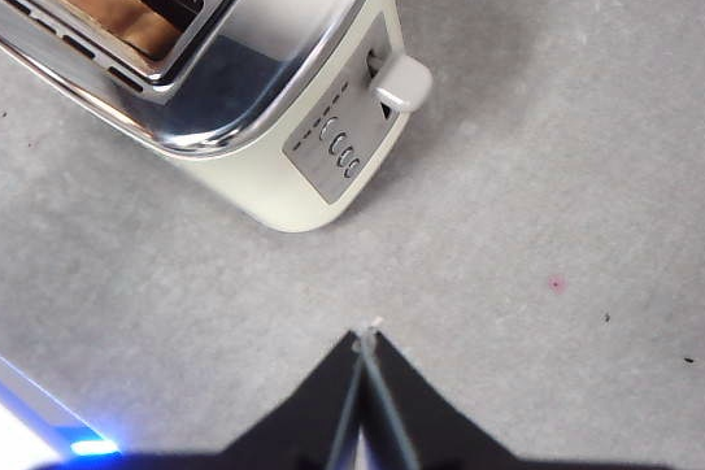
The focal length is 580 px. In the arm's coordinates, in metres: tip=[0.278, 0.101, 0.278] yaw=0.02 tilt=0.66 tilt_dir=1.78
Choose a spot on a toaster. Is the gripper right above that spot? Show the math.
Toaster: pixel (238, 44)
Spot straight below the gripper: (423, 376)
Offset right in the picture ≈ -0.071 m
Offset up in the picture ≈ 0.135 m
Picture right, in the arm's axes = (cos(yaw), sin(yaw)) = (cos(0.02), sin(0.02)) = (1.000, 0.020)
Picture up, in the arm's axes = (-sin(yaw), cos(yaw)) = (-0.020, 1.000)
Move = offset right × picture right + offset up × picture up = -0.071 × (1.000, 0.020) + 0.135 × (-0.020, 1.000) = (-0.074, 0.134) m
Target = tip + move = (0.278, 0.101) + (-0.074, 0.134) = (0.204, 0.235) m
Distance to move = √((-0.074)² + 0.134²) = 0.153 m
Lined up (within 0.02 m)? 0.153 ≥ 0.02, so no
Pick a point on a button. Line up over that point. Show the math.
Button: pixel (330, 125)
Spot straight below the gripper: (423, 376)
Offset right in the picture ≈ -0.041 m
Offset up in the picture ≈ 0.121 m
Picture right, in the arm's axes = (cos(yaw), sin(yaw)) = (cos(0.02), sin(0.02)) = (1.000, 0.020)
Picture up, in the arm's axes = (-sin(yaw), cos(yaw)) = (-0.020, 1.000)
Move = offset right × picture right + offset up × picture up = -0.041 × (1.000, 0.020) + 0.121 × (-0.020, 1.000) = (-0.043, 0.120) m
Target = tip + move = (0.278, 0.101) + (-0.043, 0.120) = (0.235, 0.221) m
Distance to move = √((-0.043)² + 0.120²) = 0.127 m
Lined up already (within 0.02 m)? 0.127 ≥ 0.02, so no
